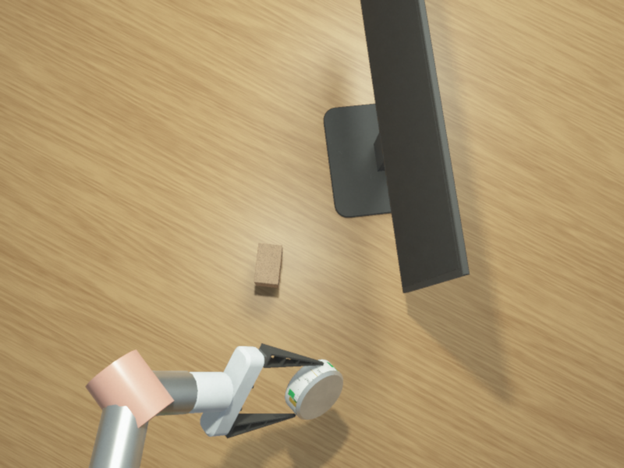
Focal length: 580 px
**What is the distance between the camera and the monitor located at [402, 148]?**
0.843 metres, roughly.

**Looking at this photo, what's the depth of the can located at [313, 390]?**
I'd estimate 0.798 metres.

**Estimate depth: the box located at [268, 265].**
It's roughly 0.999 metres from the lens.

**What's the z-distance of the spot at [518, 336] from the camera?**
It's roughly 1.083 metres from the lens.

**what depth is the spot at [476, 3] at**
1.189 metres, roughly.

